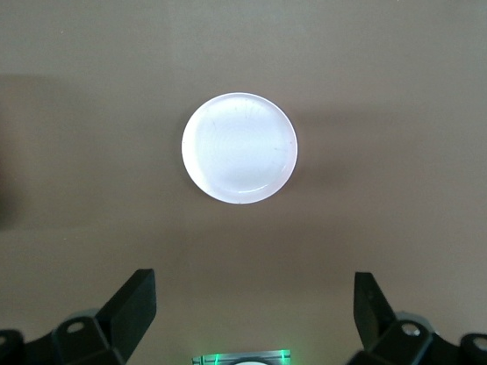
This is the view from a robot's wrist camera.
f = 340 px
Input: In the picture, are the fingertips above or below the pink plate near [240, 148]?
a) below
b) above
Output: a
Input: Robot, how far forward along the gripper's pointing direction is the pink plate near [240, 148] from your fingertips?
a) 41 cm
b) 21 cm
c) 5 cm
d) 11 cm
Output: a
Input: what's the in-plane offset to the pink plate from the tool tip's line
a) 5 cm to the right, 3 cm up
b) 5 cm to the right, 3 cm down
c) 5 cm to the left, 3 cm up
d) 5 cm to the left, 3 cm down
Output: c
